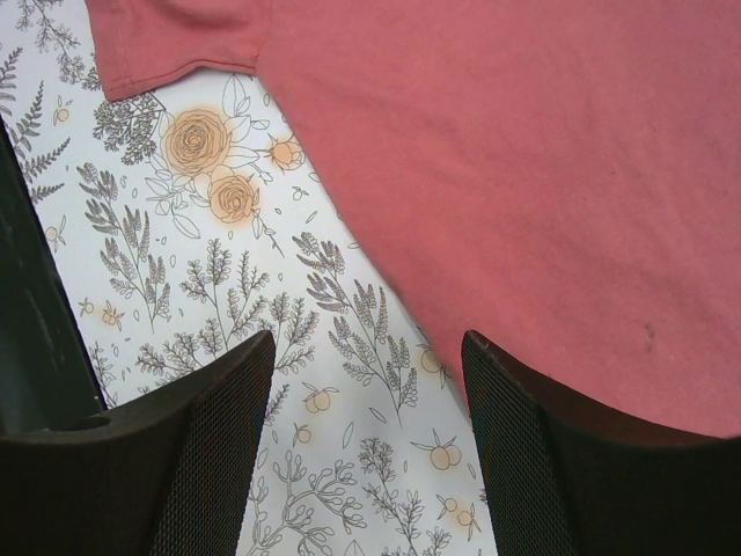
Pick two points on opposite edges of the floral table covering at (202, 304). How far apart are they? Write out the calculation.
True span: about 16.3 cm
Edge pixels: (97, 373), (339, 217)
Span in pixels = sqrt((339 - 97)^2 + (373 - 217)^2) = 288 px
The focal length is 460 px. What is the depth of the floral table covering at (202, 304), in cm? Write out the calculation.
Distance = focal length * true span / span in pixels = 460 * 16.3 / 288 = 26.0 cm
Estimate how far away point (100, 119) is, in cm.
26.9
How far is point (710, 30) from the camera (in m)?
0.220
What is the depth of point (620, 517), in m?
0.058
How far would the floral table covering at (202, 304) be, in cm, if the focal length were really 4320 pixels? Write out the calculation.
Distance = focal length * true span / span in pixels = 4320 * 16.3 / 288 = 244.5 cm
